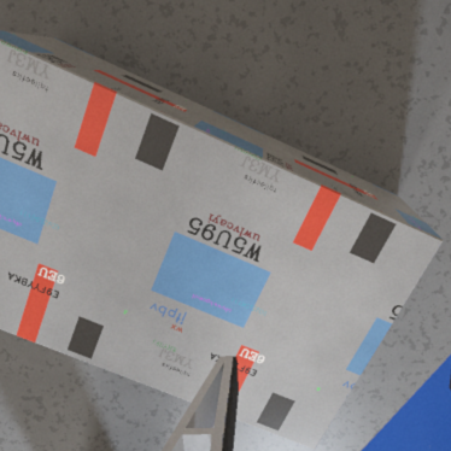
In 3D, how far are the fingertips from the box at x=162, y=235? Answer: Around 16 centimeters, I'd say.
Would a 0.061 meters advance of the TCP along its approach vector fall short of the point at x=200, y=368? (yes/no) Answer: Yes
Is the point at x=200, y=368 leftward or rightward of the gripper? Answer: The point at x=200, y=368? left.
